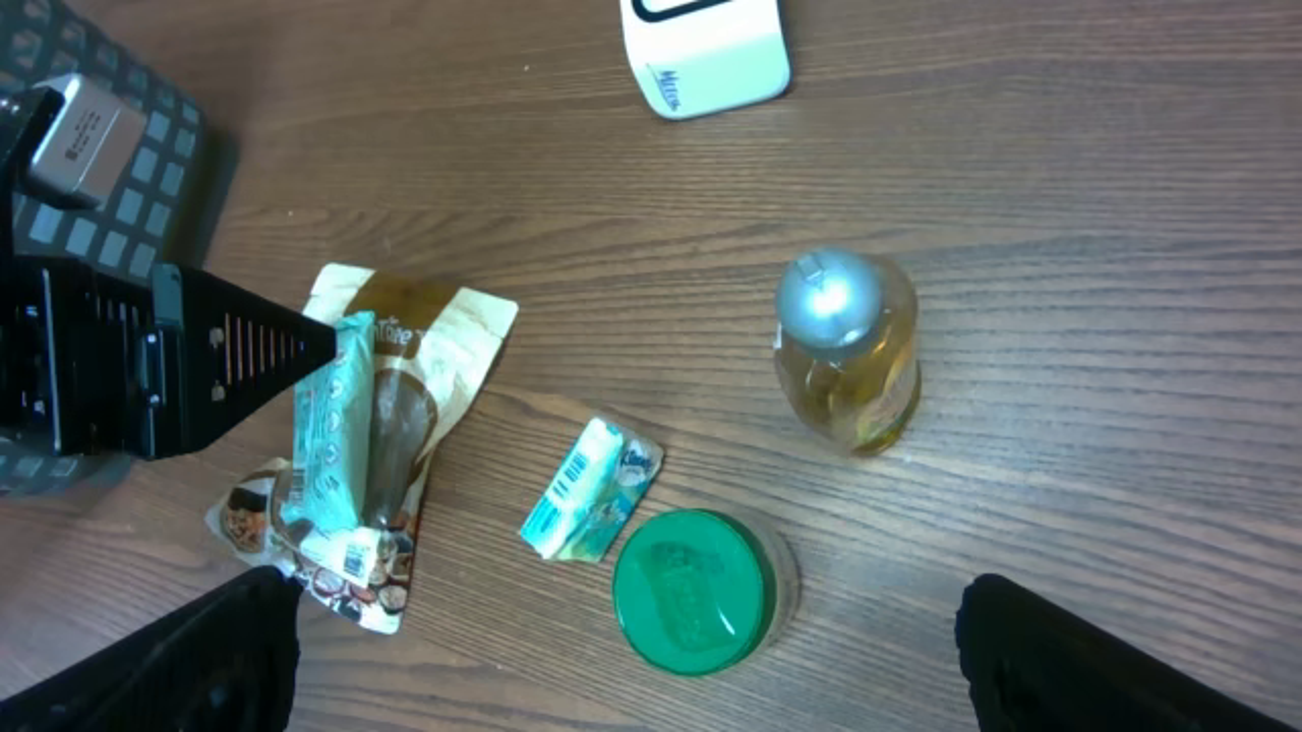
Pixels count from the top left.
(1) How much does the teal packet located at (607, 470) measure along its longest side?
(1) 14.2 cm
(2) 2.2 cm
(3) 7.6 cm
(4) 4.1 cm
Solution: 3
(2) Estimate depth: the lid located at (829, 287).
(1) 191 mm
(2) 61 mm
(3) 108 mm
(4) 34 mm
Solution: 1
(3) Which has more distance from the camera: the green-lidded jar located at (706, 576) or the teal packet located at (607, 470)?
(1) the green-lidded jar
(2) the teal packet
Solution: 2
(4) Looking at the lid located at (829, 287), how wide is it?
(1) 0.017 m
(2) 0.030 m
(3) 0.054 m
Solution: 2
